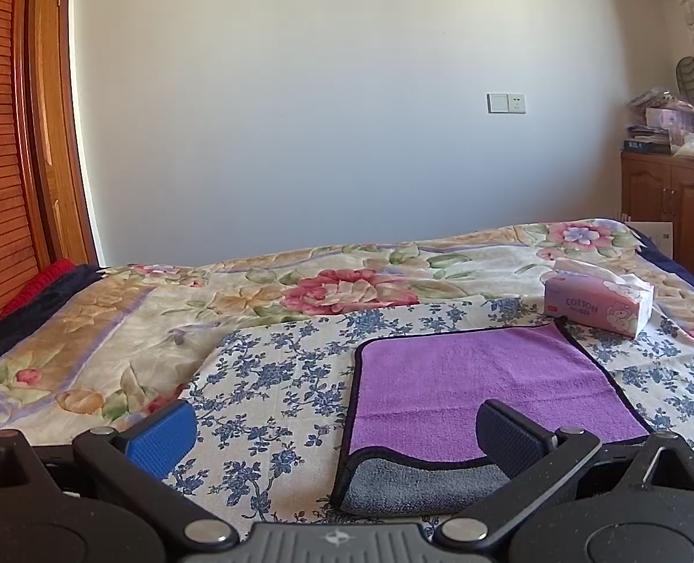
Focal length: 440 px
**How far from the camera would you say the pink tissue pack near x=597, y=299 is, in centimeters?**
54.6 cm

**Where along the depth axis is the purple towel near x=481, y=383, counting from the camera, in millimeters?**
459 mm

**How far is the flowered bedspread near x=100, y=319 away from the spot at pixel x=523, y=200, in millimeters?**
1733 mm

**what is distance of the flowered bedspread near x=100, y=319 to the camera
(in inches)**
29.0 in

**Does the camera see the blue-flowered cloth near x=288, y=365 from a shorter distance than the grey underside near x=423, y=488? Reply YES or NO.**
NO

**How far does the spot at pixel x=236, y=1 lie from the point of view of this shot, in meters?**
1.589 m

